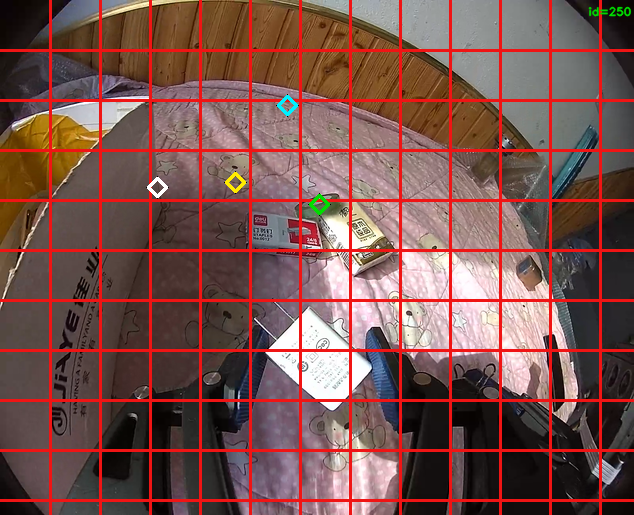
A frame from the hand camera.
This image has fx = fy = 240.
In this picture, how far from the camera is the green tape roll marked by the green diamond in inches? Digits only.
9
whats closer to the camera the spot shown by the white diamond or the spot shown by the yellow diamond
spot shown by the white diamond
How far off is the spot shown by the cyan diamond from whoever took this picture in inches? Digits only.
16
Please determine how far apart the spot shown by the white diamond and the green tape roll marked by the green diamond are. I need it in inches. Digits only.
6
